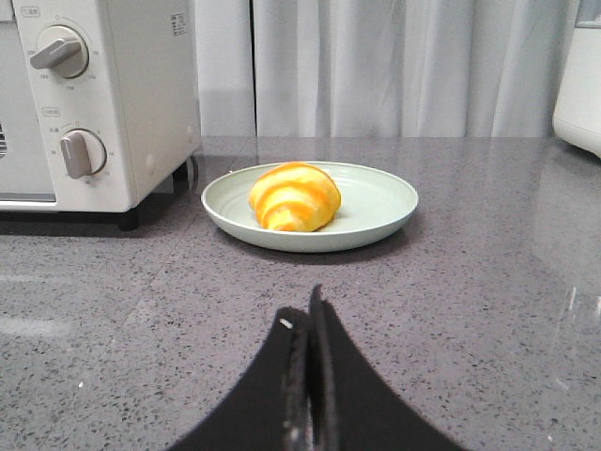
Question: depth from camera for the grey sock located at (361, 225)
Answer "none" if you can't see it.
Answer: none

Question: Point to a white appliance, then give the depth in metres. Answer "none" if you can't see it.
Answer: (584, 85), 0.590 meters

